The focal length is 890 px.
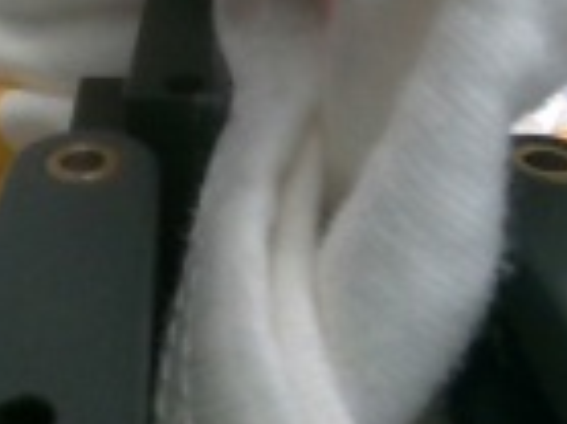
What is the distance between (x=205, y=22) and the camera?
9.9 cm

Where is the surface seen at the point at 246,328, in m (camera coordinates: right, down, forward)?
(-0.003, 0.008, 0.067)

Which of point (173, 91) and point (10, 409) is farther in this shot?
point (173, 91)

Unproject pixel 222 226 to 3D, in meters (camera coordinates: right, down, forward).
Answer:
(-0.005, 0.001, 0.073)

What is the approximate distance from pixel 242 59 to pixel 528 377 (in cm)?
4.0

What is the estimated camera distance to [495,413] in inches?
2.94

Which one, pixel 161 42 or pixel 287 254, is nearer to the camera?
pixel 287 254

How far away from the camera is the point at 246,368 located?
6.5 cm

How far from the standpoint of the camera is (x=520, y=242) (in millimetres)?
73

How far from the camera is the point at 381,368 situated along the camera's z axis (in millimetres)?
69

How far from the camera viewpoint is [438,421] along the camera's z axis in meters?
0.077

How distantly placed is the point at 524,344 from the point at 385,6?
0.029 meters

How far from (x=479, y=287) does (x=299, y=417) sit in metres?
0.018

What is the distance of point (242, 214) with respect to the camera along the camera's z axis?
73mm

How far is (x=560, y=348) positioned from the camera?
0.215 ft

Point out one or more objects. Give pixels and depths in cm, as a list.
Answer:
- cloth (401,38): 7.2 cm

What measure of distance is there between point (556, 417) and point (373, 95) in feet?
0.091
